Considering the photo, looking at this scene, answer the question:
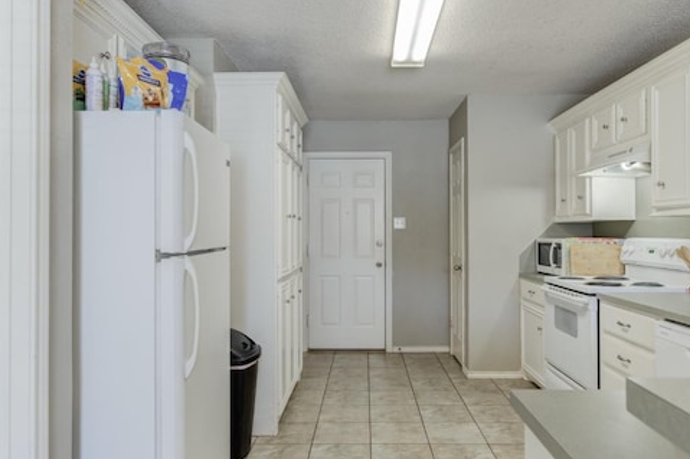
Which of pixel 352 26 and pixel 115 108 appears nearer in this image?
pixel 115 108

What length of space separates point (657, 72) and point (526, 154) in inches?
53.1

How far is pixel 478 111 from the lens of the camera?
12.4 ft

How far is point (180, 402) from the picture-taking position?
1573mm

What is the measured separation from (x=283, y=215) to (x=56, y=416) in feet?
6.10

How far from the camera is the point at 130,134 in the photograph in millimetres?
1542

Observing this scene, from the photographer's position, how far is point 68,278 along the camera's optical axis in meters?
1.43

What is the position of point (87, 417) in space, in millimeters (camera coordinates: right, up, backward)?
(-849, -622, -1548)

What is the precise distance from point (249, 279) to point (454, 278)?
2.35 meters

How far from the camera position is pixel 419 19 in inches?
92.4

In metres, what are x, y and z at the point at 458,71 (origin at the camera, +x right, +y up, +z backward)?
(0.82, 1.14, -3.24)

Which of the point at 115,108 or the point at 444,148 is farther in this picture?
the point at 444,148

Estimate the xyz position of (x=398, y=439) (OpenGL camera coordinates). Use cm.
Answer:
(32, -126, -276)

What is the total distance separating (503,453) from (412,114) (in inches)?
122

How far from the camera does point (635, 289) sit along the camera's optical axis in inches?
103

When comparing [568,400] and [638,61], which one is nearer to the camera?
[568,400]

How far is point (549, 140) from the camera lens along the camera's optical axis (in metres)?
3.77

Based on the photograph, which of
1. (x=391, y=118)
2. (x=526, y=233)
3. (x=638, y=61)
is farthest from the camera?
(x=391, y=118)

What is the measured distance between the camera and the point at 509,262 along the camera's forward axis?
3.77 m

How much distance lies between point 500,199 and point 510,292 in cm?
79

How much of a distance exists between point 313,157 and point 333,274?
1245mm

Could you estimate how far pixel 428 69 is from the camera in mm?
3218

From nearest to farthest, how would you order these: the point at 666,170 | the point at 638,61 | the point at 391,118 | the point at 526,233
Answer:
the point at 666,170 < the point at 638,61 < the point at 526,233 < the point at 391,118
